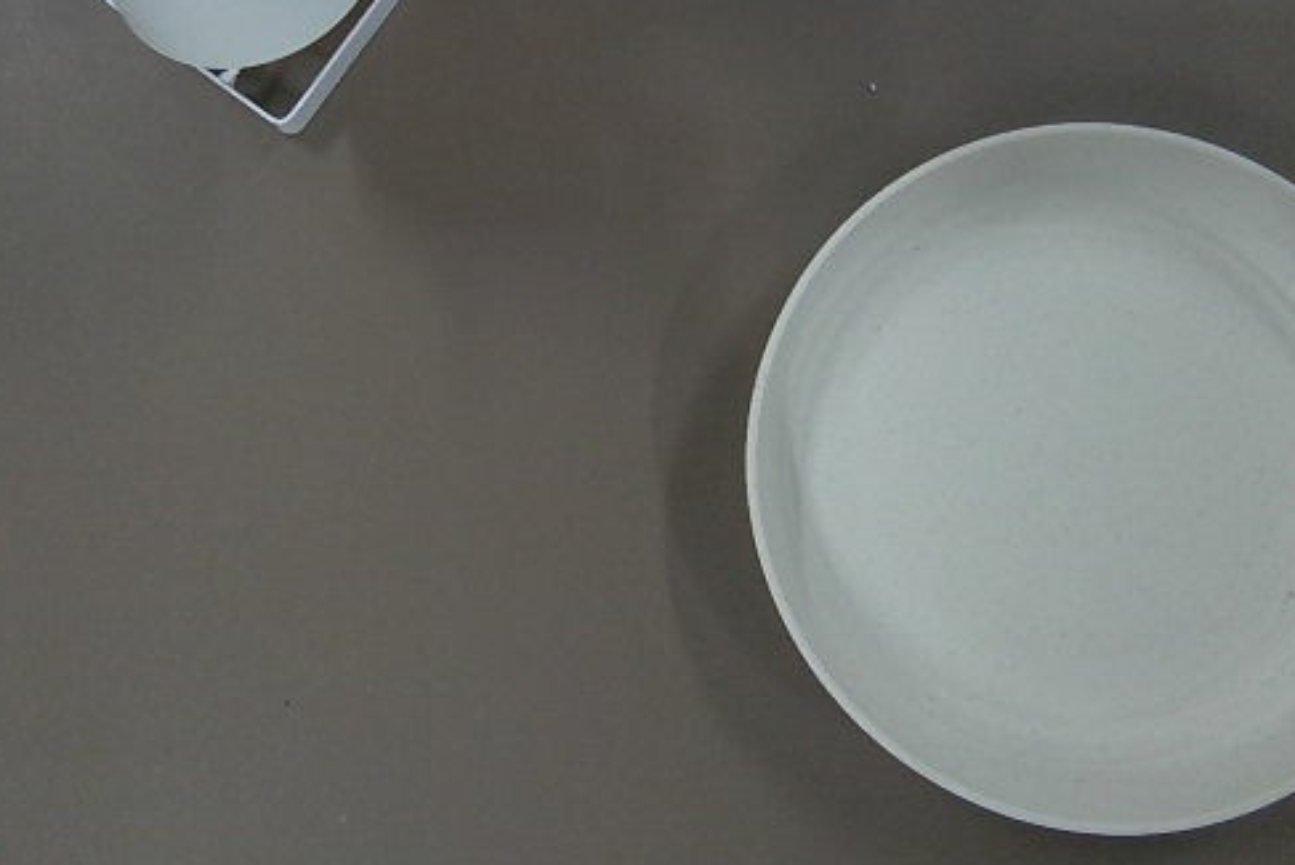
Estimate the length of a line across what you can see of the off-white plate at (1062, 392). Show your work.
True span: about 19.9 cm
Edges: (1057, 126), (1057, 826)
Span in pixels = 826 - 126 = 700 px
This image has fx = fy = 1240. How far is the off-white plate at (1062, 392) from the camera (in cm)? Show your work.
Depth = focal length * true span / span in pixels = 1240 * 19.9 / 700 = 35.3 cm
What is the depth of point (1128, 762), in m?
0.355
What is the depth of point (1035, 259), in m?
0.383
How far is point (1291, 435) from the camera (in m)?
0.369
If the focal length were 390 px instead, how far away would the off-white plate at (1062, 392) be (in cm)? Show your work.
Depth = focal length * true span / span in pixels = 390 * 19.9 / 700 = 11.1 cm
